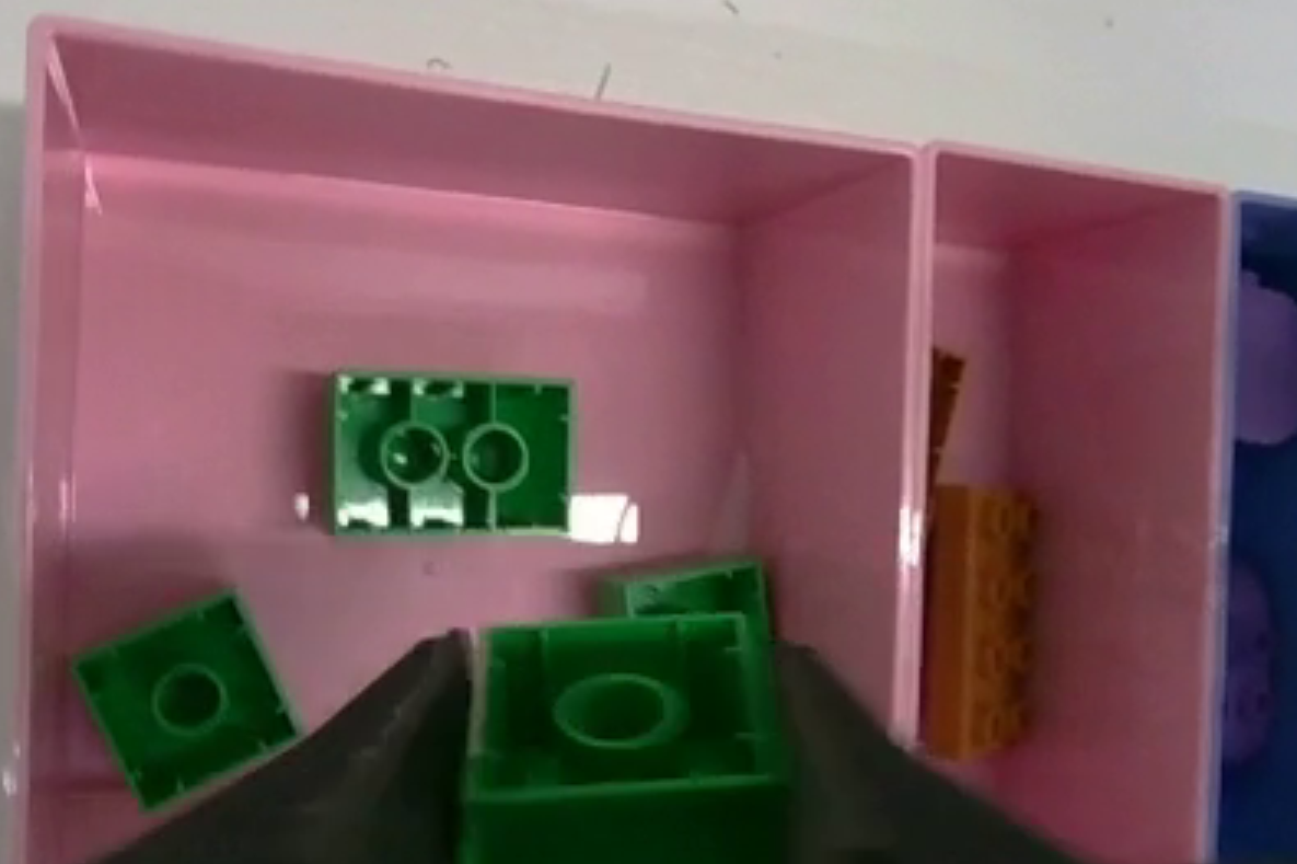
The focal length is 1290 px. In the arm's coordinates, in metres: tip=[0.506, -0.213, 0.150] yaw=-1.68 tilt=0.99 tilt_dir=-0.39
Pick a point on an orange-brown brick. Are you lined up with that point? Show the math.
Orange-brown brick: at (980, 573)
Going straight down, the gripper lands at: (617, 670)
Offset right in the picture ≈ 0.130 m
Offset up in the picture ≈ 0.011 m
Picture right, in the arm's axes = (cos(yaw), sin(yaw)) = (cos(-1.68), sin(-1.68)) = (-0.109, -0.994)
Picture up, in the arm's axes = (-sin(yaw), cos(yaw)) = (0.994, -0.109)
Move = offset right × picture right + offset up × picture up = 0.130 × (-0.109, -0.994) + 0.011 × (0.994, -0.109) = (-0.003, -0.130) m
Goal = tip + move = (0.506, -0.213) + (-0.003, -0.130) = (0.503, -0.343) m
Distance to move = √((-0.003)² + (-0.130)²) = 0.130 m
Lined up (within 0.02 m)? 0.130 ≥ 0.02, so no
